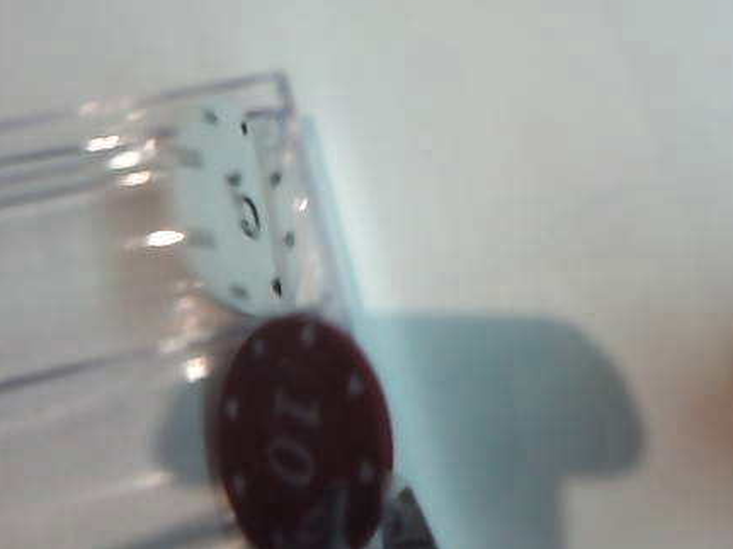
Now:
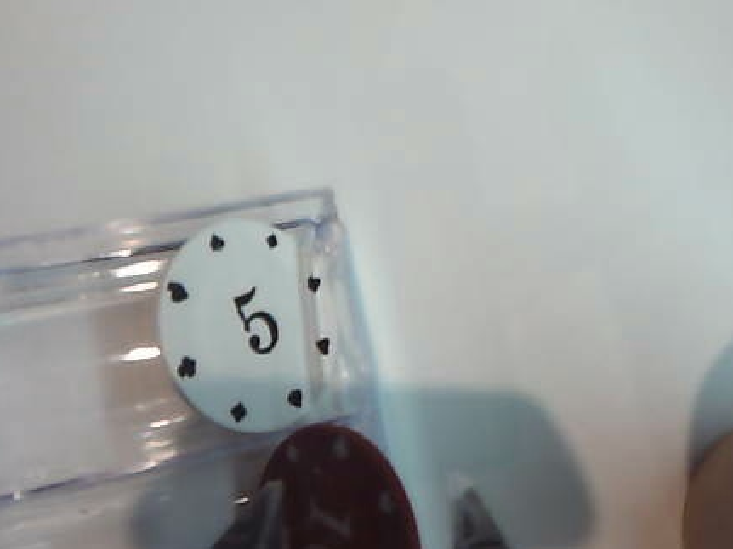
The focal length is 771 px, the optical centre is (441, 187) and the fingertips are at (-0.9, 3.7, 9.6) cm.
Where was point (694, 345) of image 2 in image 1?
out of view
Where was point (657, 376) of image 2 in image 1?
[708, 270]
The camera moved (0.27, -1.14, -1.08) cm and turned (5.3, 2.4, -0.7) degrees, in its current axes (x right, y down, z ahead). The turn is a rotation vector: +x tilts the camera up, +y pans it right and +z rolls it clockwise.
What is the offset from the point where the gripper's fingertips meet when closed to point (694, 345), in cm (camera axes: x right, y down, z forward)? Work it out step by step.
Match in image 1: out of view, so can't triangulate
Depth by eye: about 17.1 cm
Right of the camera = (x - centre x) * depth / focal length = (694 - 441) * 17.1 / 771 = 5.6 cm
Down from the camera = (y - centre y) * depth / focal length = (345 - 187) * 17.1 / 771 = 3.5 cm
From the fingertips = (right, down, depth) - fingertips = (5.6, 3.5, 17.1) - (-0.9, 3.7, 9.6) = (6.5, -0.2, 7.5) cm
Between the fingers? no
